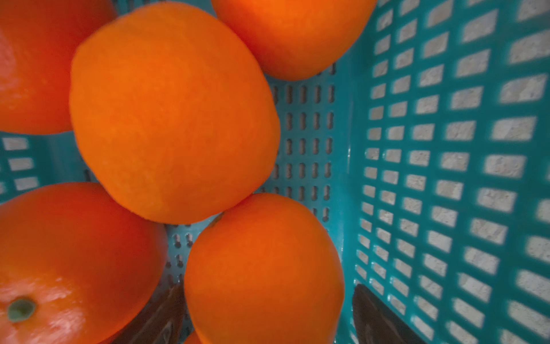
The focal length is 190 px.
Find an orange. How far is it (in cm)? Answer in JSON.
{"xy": [176, 124], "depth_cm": 5.8}
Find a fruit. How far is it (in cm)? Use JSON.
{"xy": [264, 276], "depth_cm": 7.2}
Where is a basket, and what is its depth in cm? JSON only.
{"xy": [461, 73], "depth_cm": 7.3}
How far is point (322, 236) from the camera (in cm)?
8.9
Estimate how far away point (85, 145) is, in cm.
6.2
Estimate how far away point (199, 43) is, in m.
0.06
